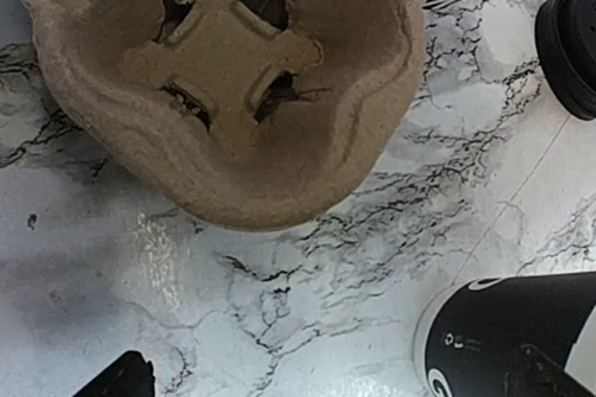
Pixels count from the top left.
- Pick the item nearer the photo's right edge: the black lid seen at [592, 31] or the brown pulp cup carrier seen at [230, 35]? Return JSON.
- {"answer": "the black lid"}
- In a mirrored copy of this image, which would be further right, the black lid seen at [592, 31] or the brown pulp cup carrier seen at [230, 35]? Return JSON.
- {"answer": "the brown pulp cup carrier"}
